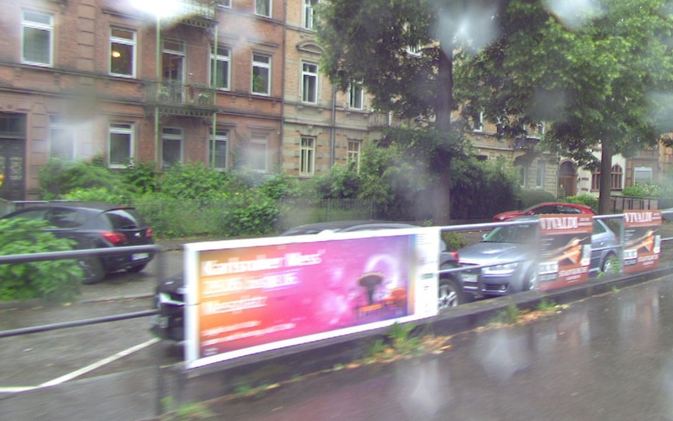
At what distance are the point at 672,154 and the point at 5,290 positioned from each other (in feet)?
200

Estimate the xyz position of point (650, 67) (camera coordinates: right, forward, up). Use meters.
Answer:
(8.20, 14.29, 3.60)

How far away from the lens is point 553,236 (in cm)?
646

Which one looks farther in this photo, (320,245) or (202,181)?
(202,181)

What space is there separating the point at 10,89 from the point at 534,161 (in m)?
33.1

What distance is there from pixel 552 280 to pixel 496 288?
2.89 meters

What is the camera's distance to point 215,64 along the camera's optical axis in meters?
27.6

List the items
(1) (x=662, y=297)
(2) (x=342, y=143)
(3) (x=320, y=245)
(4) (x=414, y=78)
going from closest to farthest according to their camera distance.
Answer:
(3) (x=320, y=245)
(1) (x=662, y=297)
(4) (x=414, y=78)
(2) (x=342, y=143)

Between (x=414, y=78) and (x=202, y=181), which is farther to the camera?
(x=202, y=181)

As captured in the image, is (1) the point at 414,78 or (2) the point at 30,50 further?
(2) the point at 30,50

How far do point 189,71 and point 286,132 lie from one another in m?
5.40

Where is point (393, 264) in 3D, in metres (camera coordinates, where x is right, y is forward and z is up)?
(0.51, 5.05, -0.45)

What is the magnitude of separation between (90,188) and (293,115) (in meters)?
13.0

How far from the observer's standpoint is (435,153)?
16.7m

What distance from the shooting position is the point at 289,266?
14.6 ft

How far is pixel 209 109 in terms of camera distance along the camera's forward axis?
2521 cm

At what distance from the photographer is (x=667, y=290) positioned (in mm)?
7222

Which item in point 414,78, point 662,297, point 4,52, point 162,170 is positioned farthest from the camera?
point 162,170

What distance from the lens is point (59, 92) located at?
75.4 feet

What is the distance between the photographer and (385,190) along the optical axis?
23.7 meters

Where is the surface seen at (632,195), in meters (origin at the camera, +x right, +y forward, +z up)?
(22.89, 42.64, 1.12)

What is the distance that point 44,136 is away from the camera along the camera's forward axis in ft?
75.2

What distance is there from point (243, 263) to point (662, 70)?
14.4 m
